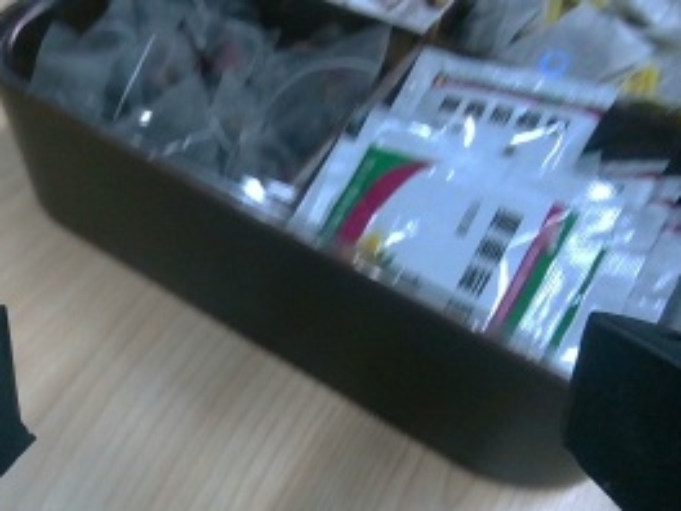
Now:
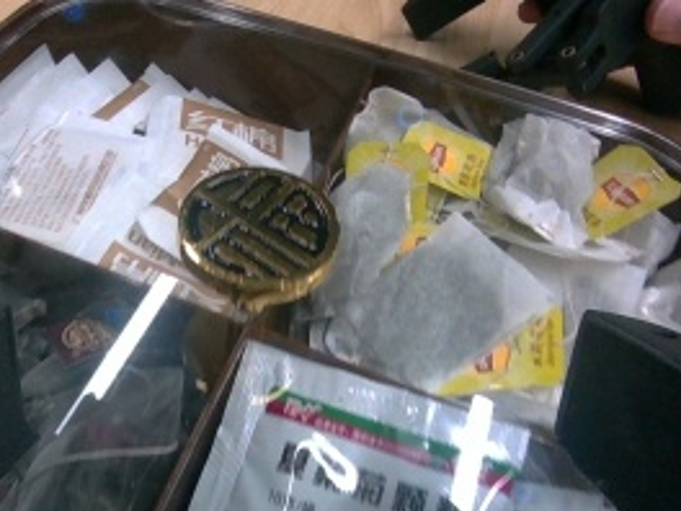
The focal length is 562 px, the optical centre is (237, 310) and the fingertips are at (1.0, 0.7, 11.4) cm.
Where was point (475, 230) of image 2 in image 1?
[596, 16]
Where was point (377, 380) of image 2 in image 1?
[512, 69]
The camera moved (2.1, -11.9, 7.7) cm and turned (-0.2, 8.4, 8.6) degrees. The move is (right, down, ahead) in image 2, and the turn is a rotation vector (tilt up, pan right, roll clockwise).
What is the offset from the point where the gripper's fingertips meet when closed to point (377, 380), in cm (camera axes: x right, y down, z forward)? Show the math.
Same point in image 1: (512, 69)
Lens distortion: small
Without the rotation = (512, 69) rotated by (0.2, -8.4, -8.6) degrees = (380, 49)
Shift in y = 49 - 380 = -331 px
Pixels from centre = 49 - 310 = -261 px
Depth = (focal length * move down - pixels from centre * move ahead) / shift = (562 * (-11.9) - (-261) * 7.7) / (-331) = (-6687.8 - (-2009.7)) / (-331) = -4678.1 / (-331) = 14.1 cm
Right of the camera = (x - centre x) * depth / focal length = (377 - 237) * 14.1 / 562 = 3.5 cm
Down from the camera = (y - centre y) * depth / focal length = (380 - 310) * 14.1 / 562 = 1.8 cm
From the fingertips = (right, down, depth) - fingertips = (3.5, 1.8, 14.1) - (1.0, 0.7, 11.4) = (2.5, 1.1, 2.7) cm
Between the fingers? no
